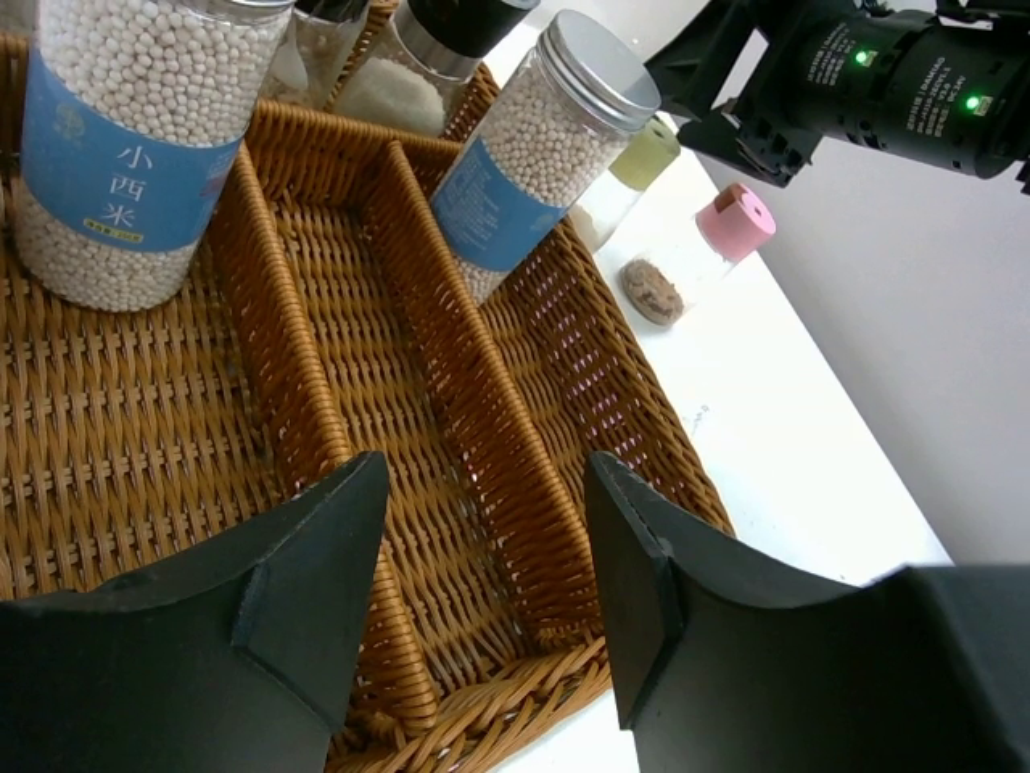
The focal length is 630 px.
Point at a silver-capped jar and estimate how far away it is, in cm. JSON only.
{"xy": [581, 92], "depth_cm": 24.8}
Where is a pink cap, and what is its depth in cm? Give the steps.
Position in the image: (734, 224)
Endpoints: (710, 246), (761, 201)
Size in the image = √((761 − 710)² + (246 − 201)²) = 68 px
True size ≈ 5.1 cm
Distance = focal length × true size ÷ size in the image = 630 × 5.1 ÷ 68 = 47.2 cm
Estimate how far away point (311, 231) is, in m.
0.319
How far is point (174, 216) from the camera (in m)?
0.210
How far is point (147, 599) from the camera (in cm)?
6.2
